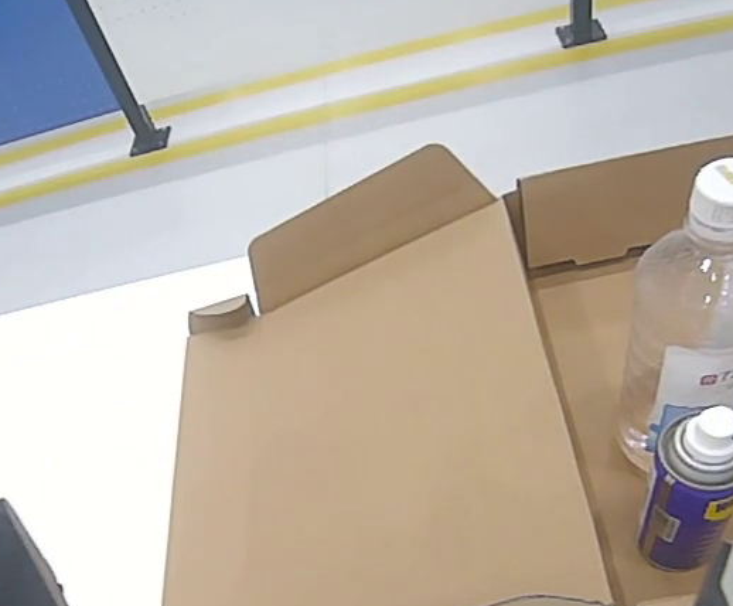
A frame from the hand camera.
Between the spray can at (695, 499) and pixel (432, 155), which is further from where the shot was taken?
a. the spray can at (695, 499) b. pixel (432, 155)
b. pixel (432, 155)
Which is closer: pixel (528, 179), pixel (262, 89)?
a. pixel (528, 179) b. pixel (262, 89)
a. pixel (528, 179)
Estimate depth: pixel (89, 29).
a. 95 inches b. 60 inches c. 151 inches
a. 95 inches
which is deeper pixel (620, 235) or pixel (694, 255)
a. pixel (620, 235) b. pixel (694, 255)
a. pixel (620, 235)
